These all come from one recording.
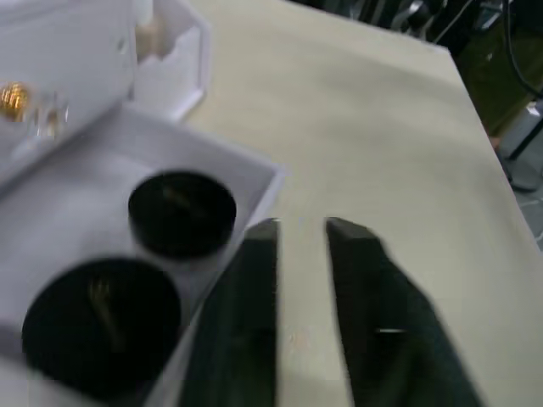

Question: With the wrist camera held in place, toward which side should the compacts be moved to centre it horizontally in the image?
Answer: right

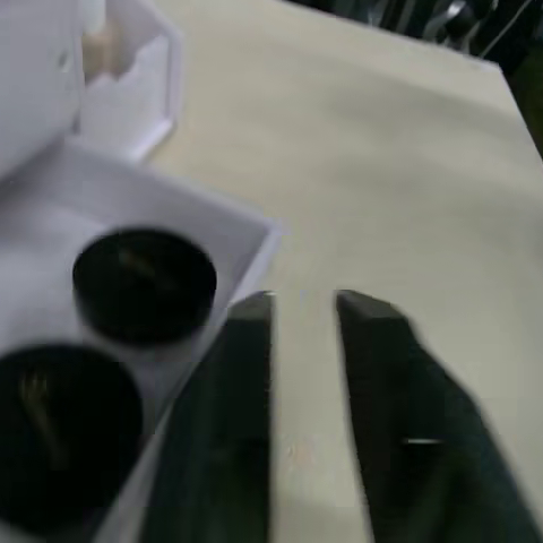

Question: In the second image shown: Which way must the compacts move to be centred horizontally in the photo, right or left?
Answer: right

